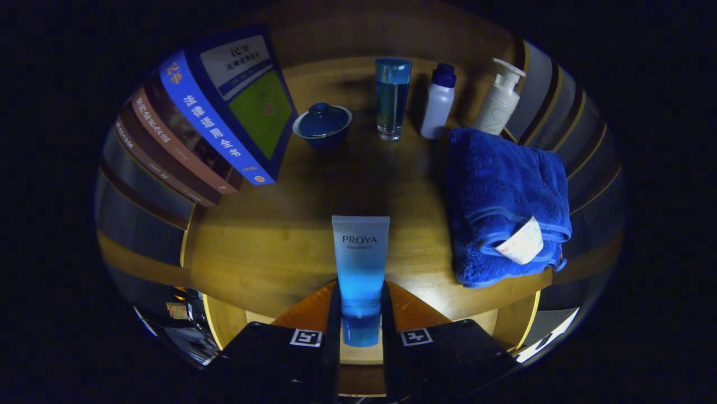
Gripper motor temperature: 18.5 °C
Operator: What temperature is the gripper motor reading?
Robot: 18.5 °C
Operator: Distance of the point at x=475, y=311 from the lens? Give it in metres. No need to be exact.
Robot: 0.14 metres
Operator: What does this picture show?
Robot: A fisheye view of a wooden surface with books, a lidded bowl, several bottles and a folded blue towel, with a blue and white tube at the gripper in front.
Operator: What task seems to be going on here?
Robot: The gripper seems to be picking up or placing a tube of what looks like a skincare product.
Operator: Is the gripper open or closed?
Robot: It is mostly closed, with its fingers around a tube.
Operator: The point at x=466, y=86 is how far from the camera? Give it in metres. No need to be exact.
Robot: 0.19 metres
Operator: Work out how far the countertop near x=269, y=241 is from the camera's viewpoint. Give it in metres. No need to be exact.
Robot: 0.19 metres
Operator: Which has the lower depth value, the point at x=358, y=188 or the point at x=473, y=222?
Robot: The point at x=473, y=222
